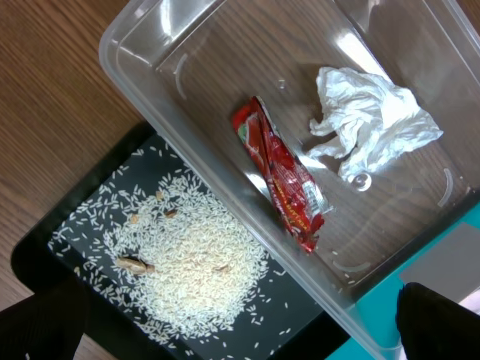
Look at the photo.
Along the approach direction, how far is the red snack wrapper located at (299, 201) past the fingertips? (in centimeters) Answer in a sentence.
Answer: Projected onto the approach axis, the distance from the fingertips to the red snack wrapper located at (299, 201) comes to 18 cm.
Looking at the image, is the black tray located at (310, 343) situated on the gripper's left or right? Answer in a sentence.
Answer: To grasp the black tray located at (310, 343), the jaws have to slide right.
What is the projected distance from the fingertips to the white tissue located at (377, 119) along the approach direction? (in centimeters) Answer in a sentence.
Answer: To be level with the white tissue located at (377, 119), the gripper must still advance 17 cm.
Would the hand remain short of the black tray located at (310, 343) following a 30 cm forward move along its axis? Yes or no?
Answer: no
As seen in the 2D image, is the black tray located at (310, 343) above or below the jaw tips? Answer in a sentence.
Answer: In the 2D image, the black tray located at (310, 343) is below the jaw tips.
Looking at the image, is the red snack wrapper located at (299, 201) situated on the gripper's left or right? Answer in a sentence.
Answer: The lateral correction needed for the red snack wrapper located at (299, 201) is to the right.
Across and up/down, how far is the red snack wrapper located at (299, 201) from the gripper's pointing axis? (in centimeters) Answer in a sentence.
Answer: The sideways and vertical offset from the gripper's axis to the red snack wrapper located at (299, 201) is 5 cm to the right and 7 cm down.
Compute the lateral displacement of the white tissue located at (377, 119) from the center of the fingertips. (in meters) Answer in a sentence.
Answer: For the fingers to line up with the white tissue located at (377, 119), the hand should shift 0.10 m to the right.
